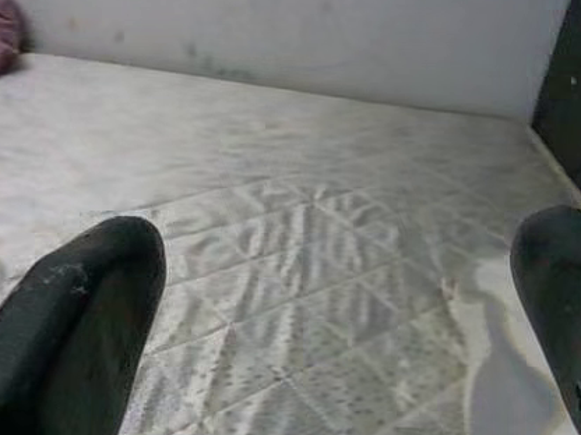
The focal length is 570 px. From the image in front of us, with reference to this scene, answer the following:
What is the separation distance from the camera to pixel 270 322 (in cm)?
65.3

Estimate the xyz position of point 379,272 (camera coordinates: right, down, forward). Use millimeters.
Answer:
(118, 73, 757)

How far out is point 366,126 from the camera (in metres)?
1.177

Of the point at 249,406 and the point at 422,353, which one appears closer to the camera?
the point at 249,406

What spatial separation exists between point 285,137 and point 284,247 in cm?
36.0

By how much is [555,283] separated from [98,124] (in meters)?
1.054

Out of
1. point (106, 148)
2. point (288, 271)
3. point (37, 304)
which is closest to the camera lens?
point (37, 304)

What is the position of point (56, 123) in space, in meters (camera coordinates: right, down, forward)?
(-0.420, -0.170, 1.036)

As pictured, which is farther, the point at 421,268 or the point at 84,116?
the point at 84,116

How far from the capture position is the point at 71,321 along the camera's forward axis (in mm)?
67

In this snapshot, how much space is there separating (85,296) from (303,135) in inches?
41.19

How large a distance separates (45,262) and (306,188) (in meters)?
0.856

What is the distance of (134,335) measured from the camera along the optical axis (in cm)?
9.1

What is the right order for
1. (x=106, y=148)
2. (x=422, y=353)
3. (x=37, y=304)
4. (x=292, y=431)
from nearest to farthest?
(x=37, y=304), (x=292, y=431), (x=422, y=353), (x=106, y=148)

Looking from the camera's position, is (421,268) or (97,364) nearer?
(97,364)

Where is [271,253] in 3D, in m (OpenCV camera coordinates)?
(-0.025, 0.047, 0.768)

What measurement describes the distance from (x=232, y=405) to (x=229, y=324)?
0.112 metres

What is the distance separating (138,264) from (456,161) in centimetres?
105.1

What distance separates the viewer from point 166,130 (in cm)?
106.3

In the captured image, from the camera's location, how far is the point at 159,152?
981mm

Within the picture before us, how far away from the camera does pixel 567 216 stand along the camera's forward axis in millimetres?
92

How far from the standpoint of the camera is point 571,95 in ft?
3.575

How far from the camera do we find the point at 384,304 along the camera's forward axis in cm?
70.2
